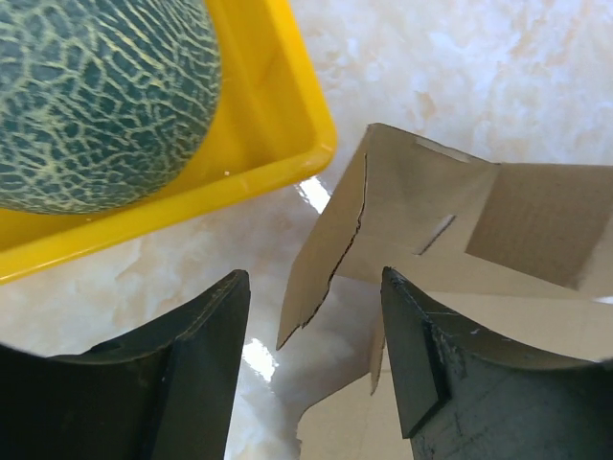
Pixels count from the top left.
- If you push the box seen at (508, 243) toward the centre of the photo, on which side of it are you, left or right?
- Right
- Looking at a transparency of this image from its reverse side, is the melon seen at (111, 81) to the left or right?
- Right
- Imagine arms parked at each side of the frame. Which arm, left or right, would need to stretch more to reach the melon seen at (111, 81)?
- Right
